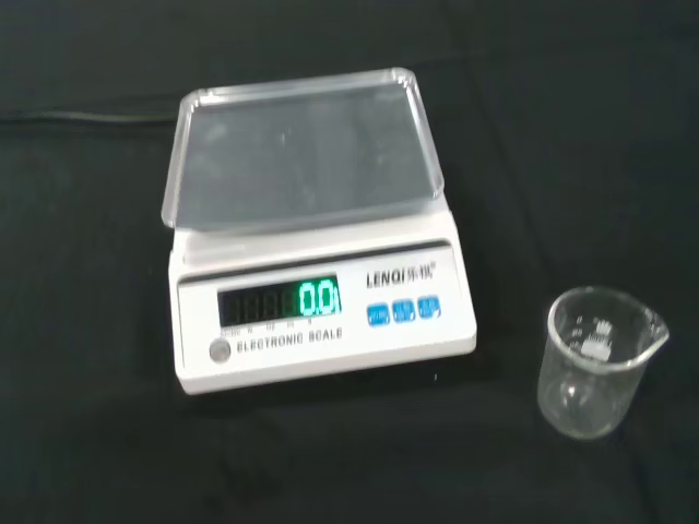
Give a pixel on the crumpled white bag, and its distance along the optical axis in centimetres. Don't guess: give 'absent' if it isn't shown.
absent
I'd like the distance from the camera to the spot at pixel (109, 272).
50.5 cm
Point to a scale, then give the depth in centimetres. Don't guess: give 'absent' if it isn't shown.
(311, 230), 44.0 cm
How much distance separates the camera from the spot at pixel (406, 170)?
45.0 cm
